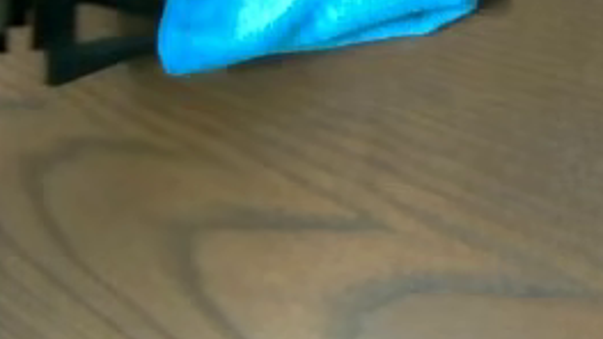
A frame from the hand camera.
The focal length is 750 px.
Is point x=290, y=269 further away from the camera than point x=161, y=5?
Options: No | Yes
No
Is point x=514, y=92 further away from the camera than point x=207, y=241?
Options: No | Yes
No
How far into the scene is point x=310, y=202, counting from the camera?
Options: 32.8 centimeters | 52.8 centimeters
32.8 centimeters
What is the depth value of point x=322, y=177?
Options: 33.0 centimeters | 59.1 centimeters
33.0 centimeters
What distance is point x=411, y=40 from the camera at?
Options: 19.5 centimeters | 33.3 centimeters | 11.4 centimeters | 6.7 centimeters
33.3 centimeters
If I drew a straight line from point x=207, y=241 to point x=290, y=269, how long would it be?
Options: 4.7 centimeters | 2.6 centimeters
4.7 centimeters
